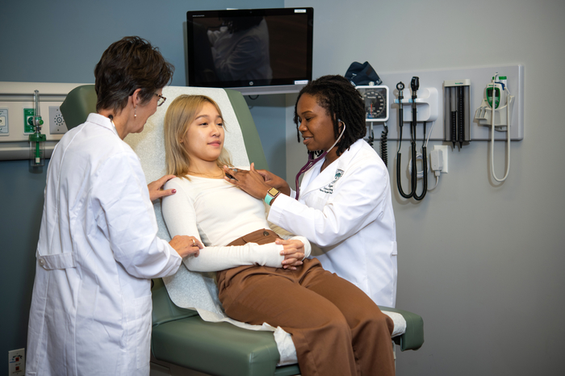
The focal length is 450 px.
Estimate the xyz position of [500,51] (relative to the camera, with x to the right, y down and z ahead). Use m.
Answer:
(0.93, -0.58, 1.93)

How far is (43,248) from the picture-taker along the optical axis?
111cm

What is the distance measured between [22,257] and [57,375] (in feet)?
3.04

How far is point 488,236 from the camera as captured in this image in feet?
6.60

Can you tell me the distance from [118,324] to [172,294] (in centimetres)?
37

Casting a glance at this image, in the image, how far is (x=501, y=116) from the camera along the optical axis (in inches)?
74.5

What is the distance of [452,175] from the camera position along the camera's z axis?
2.09m

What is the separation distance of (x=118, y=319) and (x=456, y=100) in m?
1.66

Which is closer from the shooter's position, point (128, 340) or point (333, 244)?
point (128, 340)

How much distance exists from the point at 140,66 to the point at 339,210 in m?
0.74

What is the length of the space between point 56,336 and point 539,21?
80.2 inches

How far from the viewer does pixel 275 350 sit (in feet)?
3.57

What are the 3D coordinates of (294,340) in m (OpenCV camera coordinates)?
(0.03, 0.38, 1.11)

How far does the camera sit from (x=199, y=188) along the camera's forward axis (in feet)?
5.01

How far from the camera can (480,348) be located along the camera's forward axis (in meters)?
2.07

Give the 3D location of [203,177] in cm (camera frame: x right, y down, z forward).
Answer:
(-28, -4, 158)

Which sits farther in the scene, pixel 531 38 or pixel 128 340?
pixel 531 38

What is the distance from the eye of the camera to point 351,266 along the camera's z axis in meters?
1.58

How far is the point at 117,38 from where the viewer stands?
2.05 metres

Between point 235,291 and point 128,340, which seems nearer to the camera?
point 128,340

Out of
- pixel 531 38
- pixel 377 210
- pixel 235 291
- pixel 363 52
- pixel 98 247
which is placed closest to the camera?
pixel 98 247

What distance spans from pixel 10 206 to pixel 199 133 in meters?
0.86

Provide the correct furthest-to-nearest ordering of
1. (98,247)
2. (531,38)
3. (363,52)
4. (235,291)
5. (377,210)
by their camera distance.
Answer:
1. (363,52)
2. (531,38)
3. (377,210)
4. (235,291)
5. (98,247)
